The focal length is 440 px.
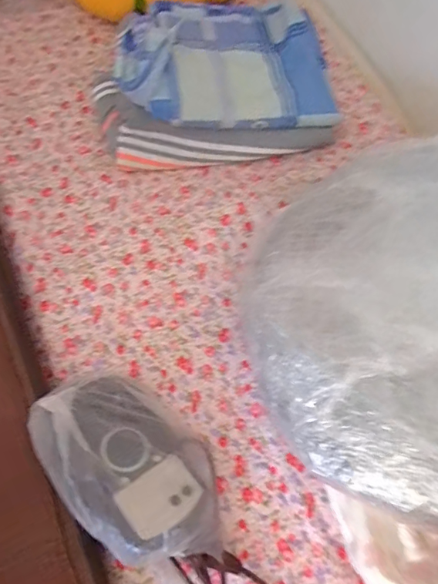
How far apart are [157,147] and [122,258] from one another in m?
0.178

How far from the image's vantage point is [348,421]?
37.4 centimetres

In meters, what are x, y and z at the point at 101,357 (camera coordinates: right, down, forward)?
(-0.150, 0.084, 0.556)

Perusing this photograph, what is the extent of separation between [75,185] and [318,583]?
2.014 feet

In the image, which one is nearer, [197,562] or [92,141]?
[197,562]

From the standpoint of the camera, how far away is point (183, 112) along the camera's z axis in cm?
60.3

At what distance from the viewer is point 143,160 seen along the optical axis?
675mm

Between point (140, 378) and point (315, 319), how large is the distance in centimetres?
24.3

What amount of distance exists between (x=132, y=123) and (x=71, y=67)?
0.788 feet

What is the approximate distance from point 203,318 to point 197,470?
0.634ft

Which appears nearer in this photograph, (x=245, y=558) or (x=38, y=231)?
(x=245, y=558)

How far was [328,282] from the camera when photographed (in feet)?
1.430

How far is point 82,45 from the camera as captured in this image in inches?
31.37

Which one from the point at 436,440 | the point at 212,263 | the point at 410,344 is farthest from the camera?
the point at 212,263

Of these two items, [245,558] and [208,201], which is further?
[208,201]

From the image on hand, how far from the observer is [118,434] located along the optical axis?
0.470 meters

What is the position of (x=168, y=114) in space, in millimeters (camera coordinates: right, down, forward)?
(-69, -243, 608)

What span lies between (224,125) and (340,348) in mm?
376

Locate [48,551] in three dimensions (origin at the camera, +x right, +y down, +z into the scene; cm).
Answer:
(-17.2, 26.1, 43.4)

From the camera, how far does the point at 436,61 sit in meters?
0.698

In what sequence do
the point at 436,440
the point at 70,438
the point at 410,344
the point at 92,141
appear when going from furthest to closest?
the point at 92,141, the point at 70,438, the point at 410,344, the point at 436,440

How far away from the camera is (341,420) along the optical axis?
37.7 cm

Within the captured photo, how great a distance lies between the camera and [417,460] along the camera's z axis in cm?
35.0
